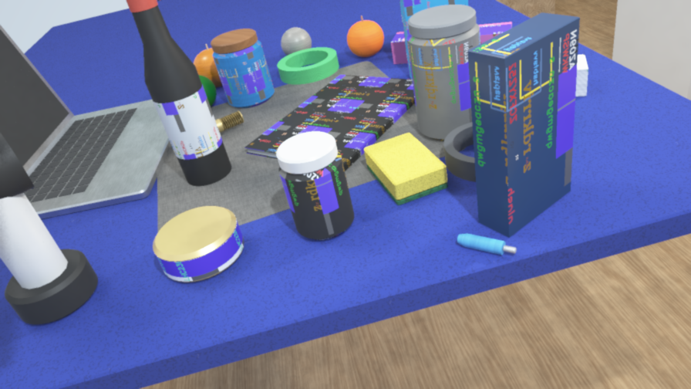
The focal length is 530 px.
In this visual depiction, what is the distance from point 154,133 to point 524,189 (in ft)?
1.856

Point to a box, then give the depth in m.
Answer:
[524,119], 0.429 m

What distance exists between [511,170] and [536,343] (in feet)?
3.766

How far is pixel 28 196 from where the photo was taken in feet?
2.333

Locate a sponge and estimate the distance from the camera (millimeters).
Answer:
(406, 168), 557 millimeters

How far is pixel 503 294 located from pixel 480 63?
131.7 centimetres

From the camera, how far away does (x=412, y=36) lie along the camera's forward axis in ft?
1.962

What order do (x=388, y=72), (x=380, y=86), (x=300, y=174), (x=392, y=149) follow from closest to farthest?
1. (x=300, y=174)
2. (x=392, y=149)
3. (x=380, y=86)
4. (x=388, y=72)

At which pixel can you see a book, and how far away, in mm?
(343, 115), 736 mm

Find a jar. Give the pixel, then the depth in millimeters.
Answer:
(315, 185), 489 millimeters

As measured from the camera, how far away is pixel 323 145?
49.3cm

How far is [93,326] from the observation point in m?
0.490

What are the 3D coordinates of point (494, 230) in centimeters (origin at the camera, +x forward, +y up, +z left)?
(49.2, -3.3, -13.8)

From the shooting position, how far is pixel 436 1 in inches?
29.10

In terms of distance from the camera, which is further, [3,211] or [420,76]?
[420,76]

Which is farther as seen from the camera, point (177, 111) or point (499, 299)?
point (499, 299)

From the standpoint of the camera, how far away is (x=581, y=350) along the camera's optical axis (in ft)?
4.585

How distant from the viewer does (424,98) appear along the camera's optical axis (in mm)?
620

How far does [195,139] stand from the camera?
0.633 metres

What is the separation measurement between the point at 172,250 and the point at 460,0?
20.28 inches

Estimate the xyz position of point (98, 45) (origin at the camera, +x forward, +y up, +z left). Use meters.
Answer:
(1.394, 0.392, 0.648)
